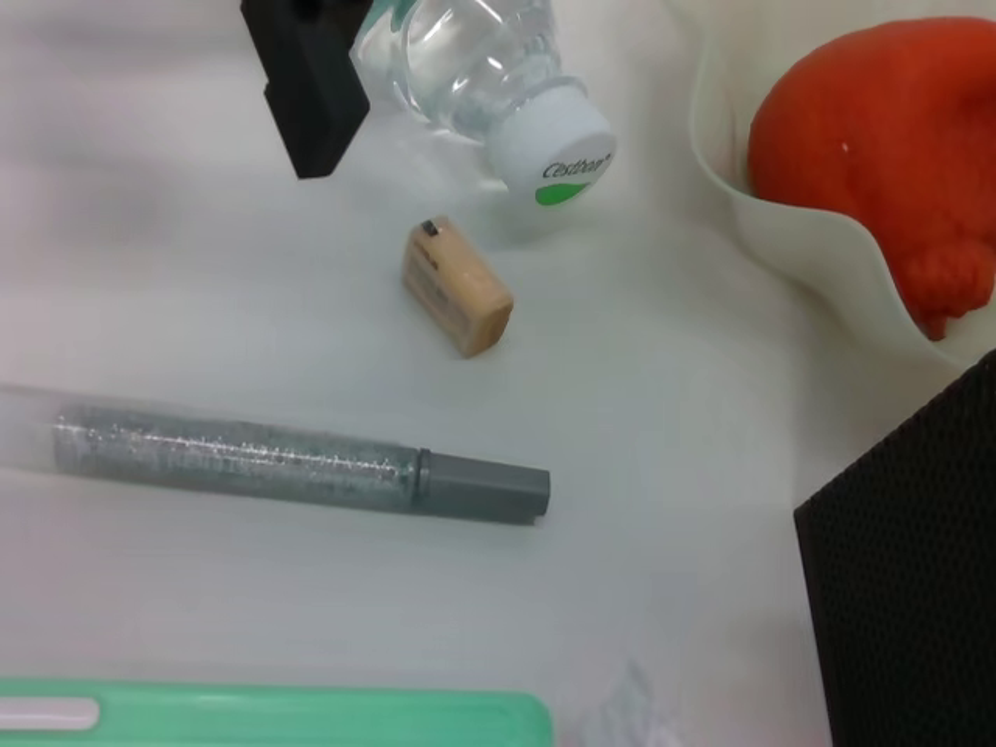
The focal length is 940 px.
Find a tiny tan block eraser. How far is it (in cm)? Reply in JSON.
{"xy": [447, 276], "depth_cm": 23.9}
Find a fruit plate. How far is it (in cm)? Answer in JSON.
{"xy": [755, 39], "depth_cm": 32.1}
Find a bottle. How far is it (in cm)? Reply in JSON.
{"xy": [472, 66], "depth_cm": 25.5}
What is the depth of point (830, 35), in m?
0.341
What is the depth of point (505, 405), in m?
0.248
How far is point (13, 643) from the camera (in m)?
0.193
